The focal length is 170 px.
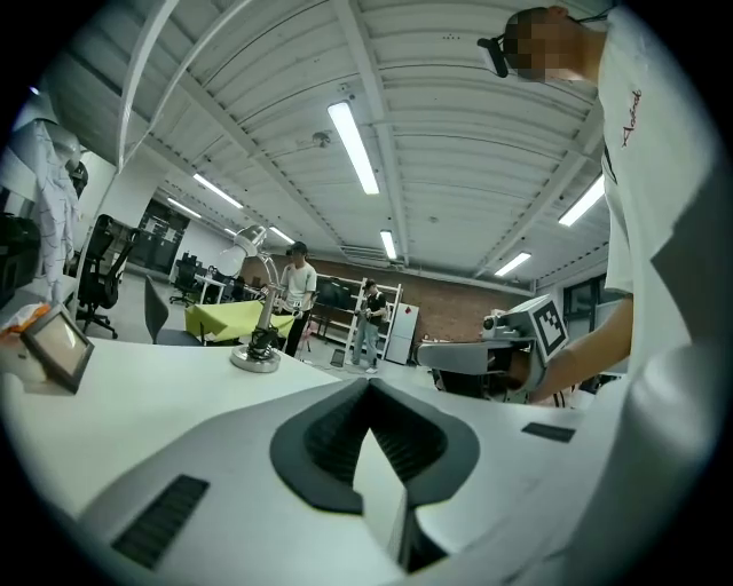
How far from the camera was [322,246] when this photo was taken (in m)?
5.334

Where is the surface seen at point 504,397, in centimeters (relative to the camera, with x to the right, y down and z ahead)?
(15.1, 11.6, 13.8)

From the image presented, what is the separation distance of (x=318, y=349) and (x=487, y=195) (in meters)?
3.997

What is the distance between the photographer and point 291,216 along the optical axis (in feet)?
12.786

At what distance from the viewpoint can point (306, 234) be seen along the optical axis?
4.729m

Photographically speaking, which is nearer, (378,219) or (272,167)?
(272,167)

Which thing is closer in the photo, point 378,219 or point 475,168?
point 475,168

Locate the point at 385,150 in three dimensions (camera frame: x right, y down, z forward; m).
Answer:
(0.225, -1.511, 1.549)

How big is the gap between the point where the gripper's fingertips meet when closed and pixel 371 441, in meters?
0.279

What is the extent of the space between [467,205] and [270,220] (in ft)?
15.365

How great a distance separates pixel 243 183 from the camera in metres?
2.771

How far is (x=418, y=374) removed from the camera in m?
3.373

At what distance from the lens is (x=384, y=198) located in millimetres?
2649

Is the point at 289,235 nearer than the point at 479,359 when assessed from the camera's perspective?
No

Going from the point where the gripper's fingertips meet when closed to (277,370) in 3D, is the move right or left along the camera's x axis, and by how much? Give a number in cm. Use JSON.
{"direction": "left", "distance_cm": 27.0}

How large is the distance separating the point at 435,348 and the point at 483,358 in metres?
0.050

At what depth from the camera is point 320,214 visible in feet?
11.915

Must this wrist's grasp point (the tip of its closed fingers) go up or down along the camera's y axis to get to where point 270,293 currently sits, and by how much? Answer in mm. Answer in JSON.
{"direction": "up", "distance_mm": 45}

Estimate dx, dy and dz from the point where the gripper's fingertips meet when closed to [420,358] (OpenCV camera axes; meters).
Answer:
(0.051, 0.018, 0.059)

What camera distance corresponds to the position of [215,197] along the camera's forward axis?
316.9 cm

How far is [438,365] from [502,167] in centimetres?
248.8

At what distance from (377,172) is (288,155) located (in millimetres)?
1353

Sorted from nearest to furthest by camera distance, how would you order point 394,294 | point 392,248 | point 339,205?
point 339,205 → point 392,248 → point 394,294

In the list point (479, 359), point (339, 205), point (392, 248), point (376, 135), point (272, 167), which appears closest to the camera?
point (479, 359)

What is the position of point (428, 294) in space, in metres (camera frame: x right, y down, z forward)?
(1.800, 0.112, 4.651)

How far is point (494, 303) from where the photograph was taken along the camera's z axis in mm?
4173

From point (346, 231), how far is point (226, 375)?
4.156 m
